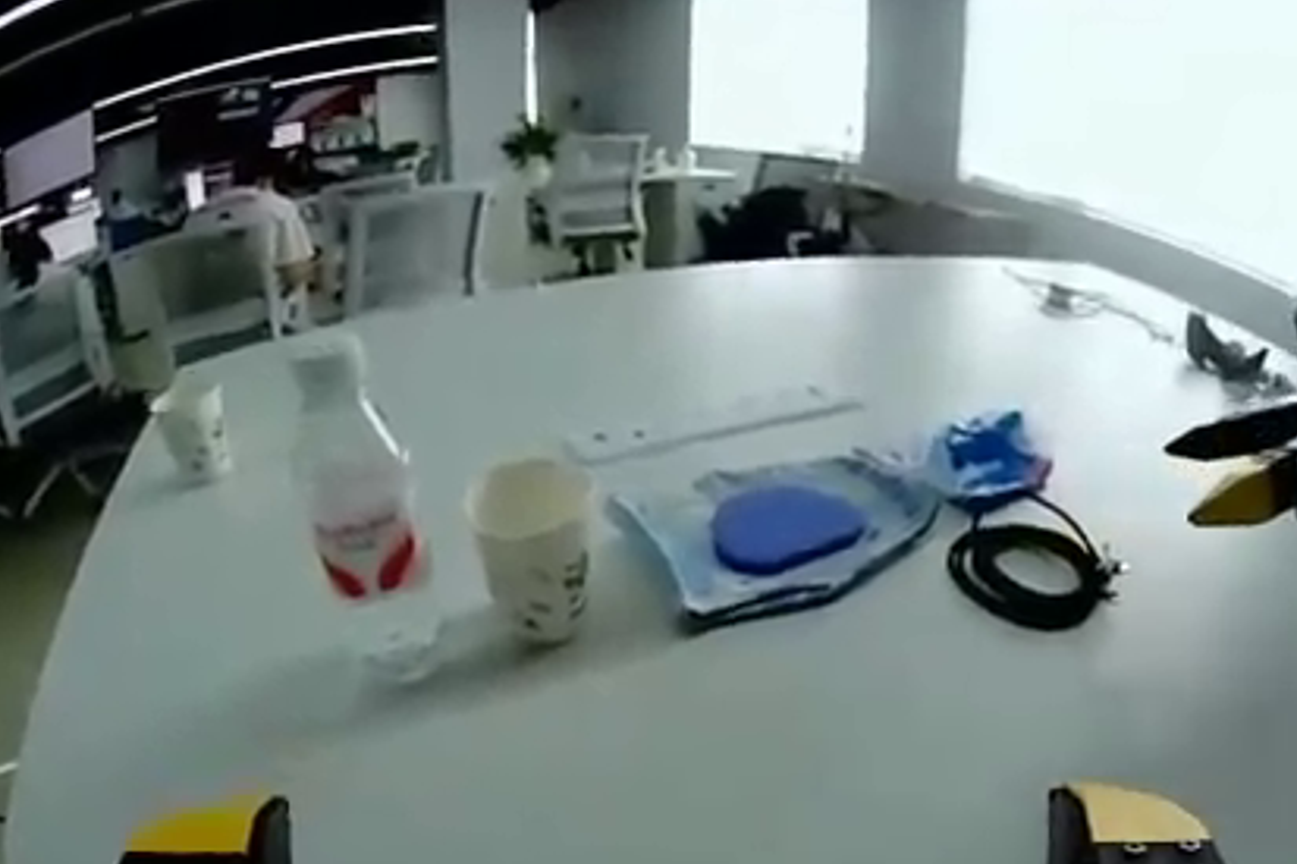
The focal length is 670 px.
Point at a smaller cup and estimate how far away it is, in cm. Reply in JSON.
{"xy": [189, 406], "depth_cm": 48.0}
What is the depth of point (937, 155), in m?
2.46
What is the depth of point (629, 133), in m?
4.63
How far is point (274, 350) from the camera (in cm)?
83.5
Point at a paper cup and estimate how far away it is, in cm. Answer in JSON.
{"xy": [526, 507], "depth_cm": 35.4}
